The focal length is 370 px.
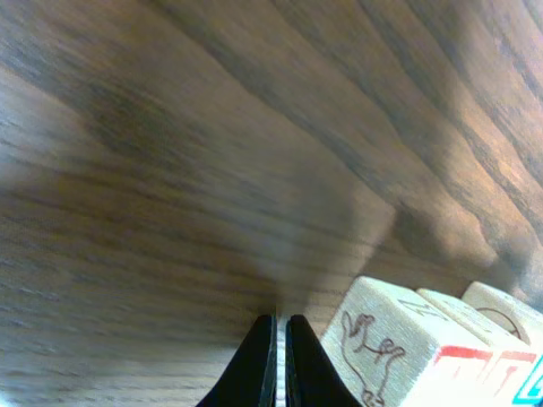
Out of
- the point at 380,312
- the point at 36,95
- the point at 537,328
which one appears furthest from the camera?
the point at 537,328

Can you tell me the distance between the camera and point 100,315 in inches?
2.94

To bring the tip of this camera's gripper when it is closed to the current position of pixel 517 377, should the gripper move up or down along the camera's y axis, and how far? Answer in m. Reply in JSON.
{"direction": "down", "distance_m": 0.021}

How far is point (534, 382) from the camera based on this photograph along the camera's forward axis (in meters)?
0.124

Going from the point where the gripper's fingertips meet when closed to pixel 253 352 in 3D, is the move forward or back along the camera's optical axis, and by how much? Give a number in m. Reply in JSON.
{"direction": "back", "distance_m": 0.024}

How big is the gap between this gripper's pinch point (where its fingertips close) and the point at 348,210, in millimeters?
37

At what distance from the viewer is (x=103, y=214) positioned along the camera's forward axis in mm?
67

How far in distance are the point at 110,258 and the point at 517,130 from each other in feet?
0.407

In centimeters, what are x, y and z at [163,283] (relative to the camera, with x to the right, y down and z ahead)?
(-2.3, 1.7, 7.8)

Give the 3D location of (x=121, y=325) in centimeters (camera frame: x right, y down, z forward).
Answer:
(-3.2, 2.6, 7.8)

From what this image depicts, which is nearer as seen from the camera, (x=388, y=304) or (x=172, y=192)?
(x=172, y=192)

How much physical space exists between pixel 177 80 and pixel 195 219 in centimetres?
2.7

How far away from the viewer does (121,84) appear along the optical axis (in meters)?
0.061

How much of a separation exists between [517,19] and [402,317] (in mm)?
86

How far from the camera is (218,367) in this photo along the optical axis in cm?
9.5

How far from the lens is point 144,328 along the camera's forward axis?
0.080m

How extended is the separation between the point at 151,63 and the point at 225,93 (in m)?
0.014

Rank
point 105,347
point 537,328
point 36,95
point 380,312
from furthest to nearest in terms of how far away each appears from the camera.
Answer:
point 537,328 → point 380,312 → point 105,347 → point 36,95

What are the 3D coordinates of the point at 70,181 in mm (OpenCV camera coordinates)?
(-34, -4, 63)

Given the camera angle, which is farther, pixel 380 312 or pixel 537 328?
pixel 537 328

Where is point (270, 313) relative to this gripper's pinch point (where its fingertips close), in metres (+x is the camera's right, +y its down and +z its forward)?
(-0.001, -0.005, 0.001)

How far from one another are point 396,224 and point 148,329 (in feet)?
0.234

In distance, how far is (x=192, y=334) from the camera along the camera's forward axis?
87mm

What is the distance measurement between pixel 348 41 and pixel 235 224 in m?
0.046

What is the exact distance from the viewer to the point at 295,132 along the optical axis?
7.9 cm

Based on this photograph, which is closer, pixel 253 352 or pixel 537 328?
pixel 253 352

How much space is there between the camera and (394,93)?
87 mm
